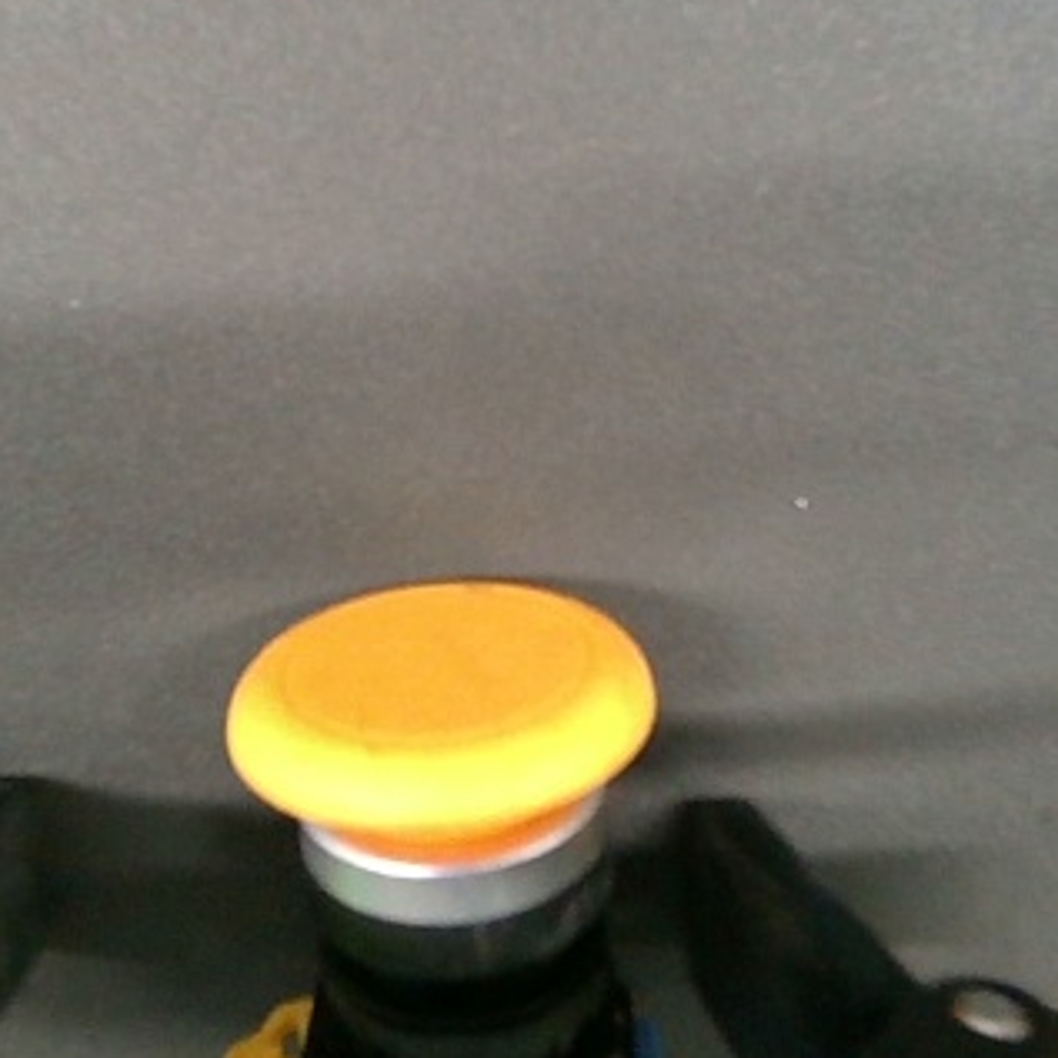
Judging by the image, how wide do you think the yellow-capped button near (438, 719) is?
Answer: around 3.9 centimeters
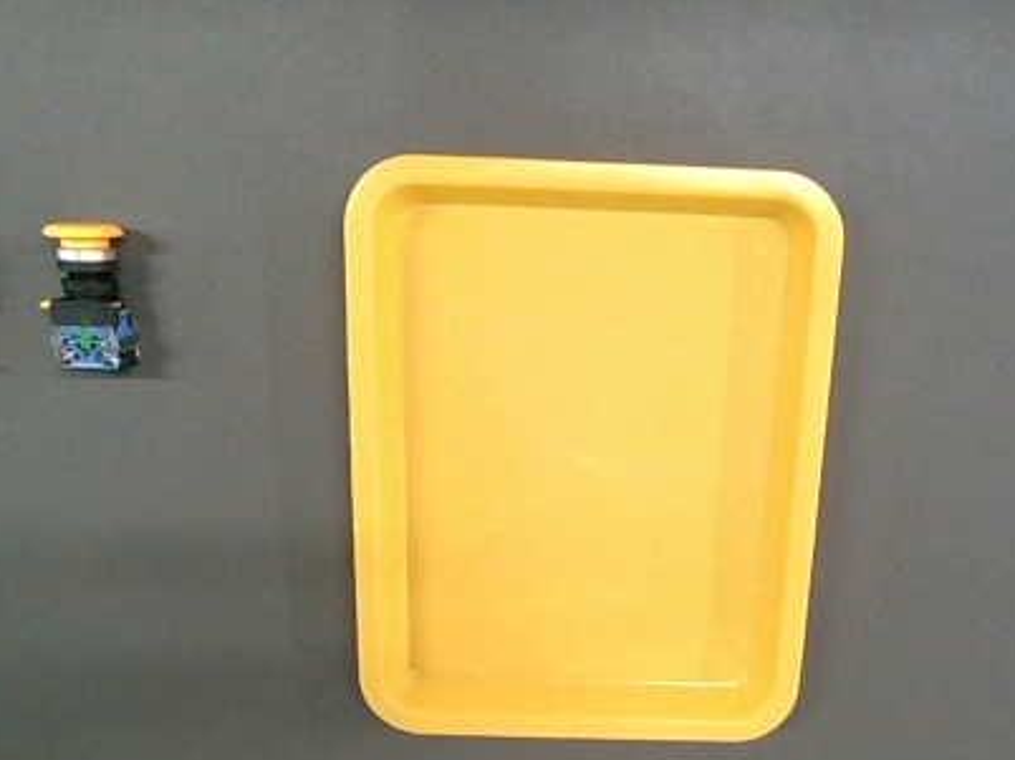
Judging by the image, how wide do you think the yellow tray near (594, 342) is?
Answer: around 26.5 centimeters
